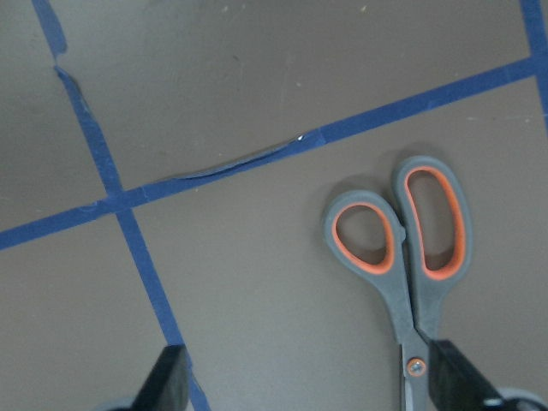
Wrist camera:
**Report the depth value at point (216,275).**
23.0 cm

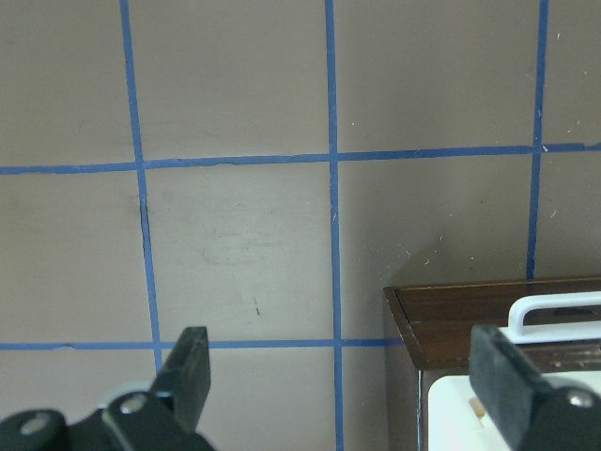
**Report the depth value at point (410,69).**
50.5 cm

